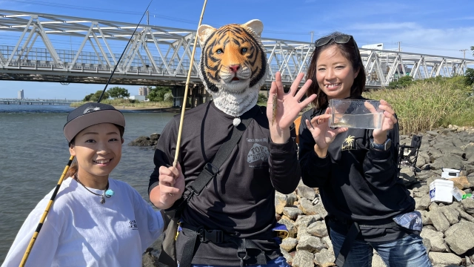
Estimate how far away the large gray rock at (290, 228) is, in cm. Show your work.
Endpoints: (282, 218), (295, 237)
Actual size ≈ 36.8 cm
Size in the image = √((295 - 282)² + (237 - 218)²) = 23 px
Focal length ≈ 340 px
Distance from the camera = focal length × actual size / size in the image = 340 × 36.8 / 23 = 544.0 cm
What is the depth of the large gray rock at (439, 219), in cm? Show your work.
Endpoints: (430, 210), (446, 230)
Actual size ≈ 33.9 cm
Size in the image = √((446 - 430)² + (230 - 210)²) = 26 px
Distance from the camera = focal length × actual size / size in the image = 340 × 33.9 / 26 = 443.3 cm
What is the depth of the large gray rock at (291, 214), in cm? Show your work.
Endpoints: (282, 213), (302, 213)
Actual size ≈ 34.9 cm
Size in the image = 302 - 282 = 20 px
Distance from the camera = focal length × actual size / size in the image = 340 × 34.9 / 20 = 593.3 cm
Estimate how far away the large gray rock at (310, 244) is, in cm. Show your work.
Endpoints: (298, 241), (325, 245)
Actual size ≈ 36.9 cm
Size in the image = √((325 - 298)² + (245 - 241)²) = 27 px
Distance from the camera = focal length × actual size / size in the image = 340 × 36.9 / 27 = 464.7 cm
